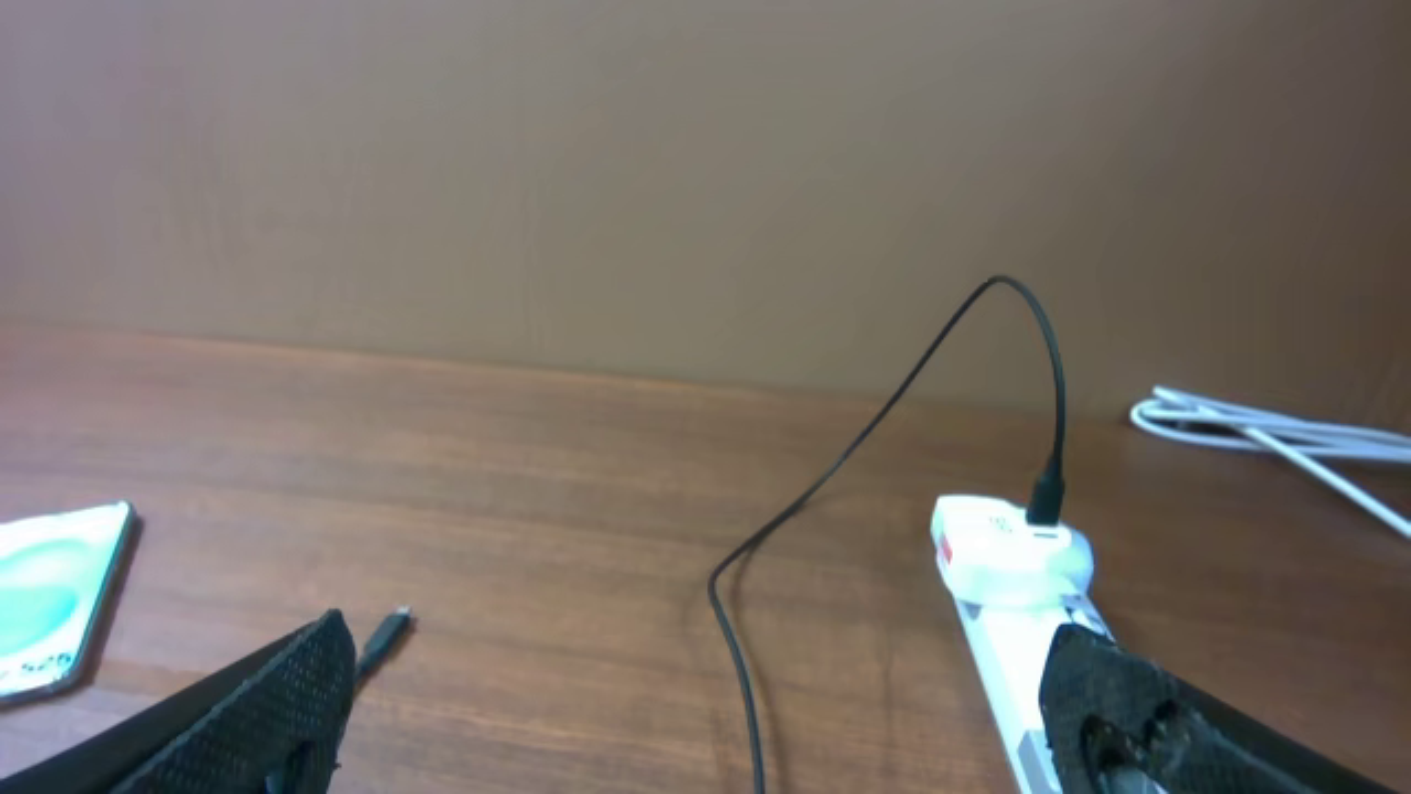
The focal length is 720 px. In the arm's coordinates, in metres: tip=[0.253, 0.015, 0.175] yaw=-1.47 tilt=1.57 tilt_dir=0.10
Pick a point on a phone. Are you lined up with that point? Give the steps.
Phone: pixel (67, 548)
Spot straight below the gripper: below the image
Error right in the image ≈ -0.333 m
Error up in the image ≈ 0.238 m
Image right, in the arm's axes = (cos(yaw), sin(yaw)) = (cos(-1.47), sin(-1.47)) = (0.101, -0.995)
Image up, in the arm's axes = (-sin(yaw), cos(yaw)) = (0.995, 0.101)
Move = error right · image right + error up · image up = -0.333 · (0.101, -0.995) + 0.238 · (0.995, 0.101) = (0.203, 0.355) m
Goal = tip + move = (0.253, 0.015) + (0.203, 0.355) = (0.456, 0.370) m
Length of the move = √(0.203² + 0.355²) = 0.409 m
Lined up (within 0.02 m)? 0.409 ≥ 0.02, so no
